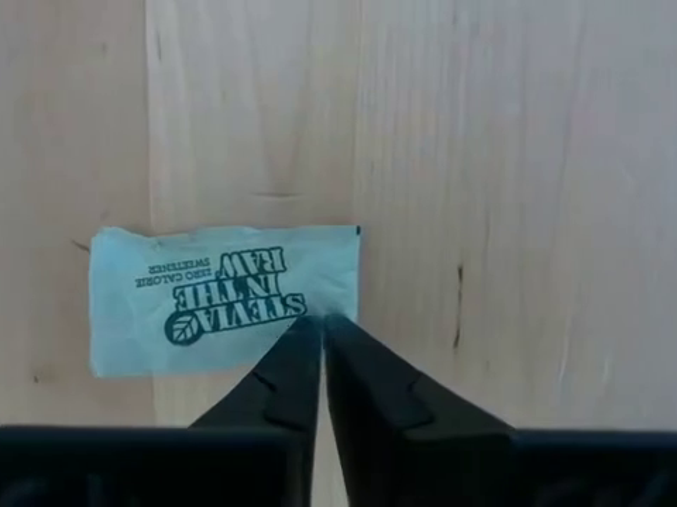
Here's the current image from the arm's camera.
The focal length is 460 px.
Width of the crinkled green-and-white paper sachet near (200, 293) greater than 0.065 m?
A. No
B. Yes
-> A.
How far does the crinkled green-and-white paper sachet near (200, 293) lie from the point of view of this shot?
A. 0.19 m
B. 0.68 m
C. 0.36 m
D. 0.10 m
-> D.
how long the crinkled green-and-white paper sachet near (200, 293) is?
A. 0.06 m
B. 0.03 m
-> A.
